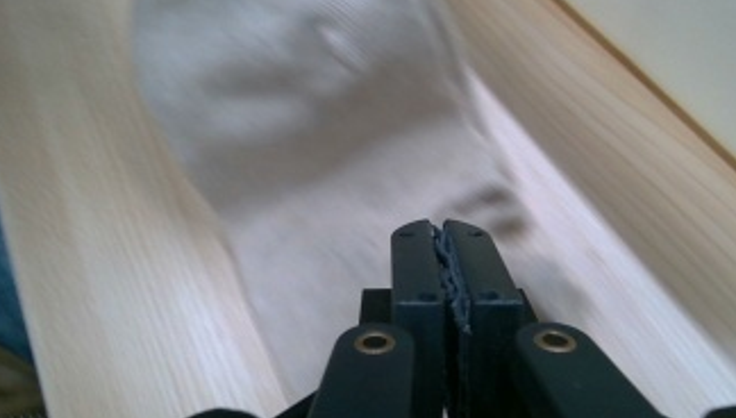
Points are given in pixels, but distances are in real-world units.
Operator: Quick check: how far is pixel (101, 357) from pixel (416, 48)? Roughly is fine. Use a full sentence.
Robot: The actual distance between pixel (101, 357) and pixel (416, 48) is close to 15 centimetres.
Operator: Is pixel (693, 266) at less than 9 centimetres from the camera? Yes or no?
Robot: No
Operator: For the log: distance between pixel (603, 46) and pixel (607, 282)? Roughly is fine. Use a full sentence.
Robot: A string stretched from pixel (603, 46) to pixel (607, 282) would measure 9 centimetres.
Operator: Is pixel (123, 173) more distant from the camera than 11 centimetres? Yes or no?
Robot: Yes
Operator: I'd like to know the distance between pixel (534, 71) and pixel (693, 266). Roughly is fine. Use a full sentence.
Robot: The direct distance between pixel (534, 71) and pixel (693, 266) works out to 8 centimetres.
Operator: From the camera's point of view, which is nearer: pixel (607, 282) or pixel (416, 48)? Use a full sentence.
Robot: Pixel (607, 282) and pixel (416, 48) differ in depth, and the closer of them is pixel (607, 282).
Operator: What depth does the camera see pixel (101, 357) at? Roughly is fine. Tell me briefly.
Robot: In camera coordinates, pixel (101, 357) has a depth of 15 centimetres.
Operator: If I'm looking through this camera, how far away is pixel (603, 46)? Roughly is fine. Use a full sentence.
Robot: Relative to the camera, pixel (603, 46) sits at a depth of 17 centimetres.
